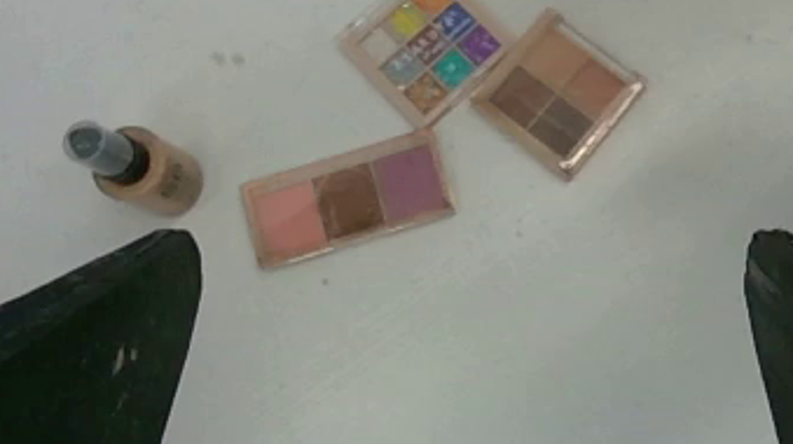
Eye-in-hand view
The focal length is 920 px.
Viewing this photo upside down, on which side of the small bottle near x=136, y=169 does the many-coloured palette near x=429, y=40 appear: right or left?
left
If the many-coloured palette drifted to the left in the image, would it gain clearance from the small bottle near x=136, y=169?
no
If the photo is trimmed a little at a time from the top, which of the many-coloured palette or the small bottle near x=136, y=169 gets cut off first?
the many-coloured palette
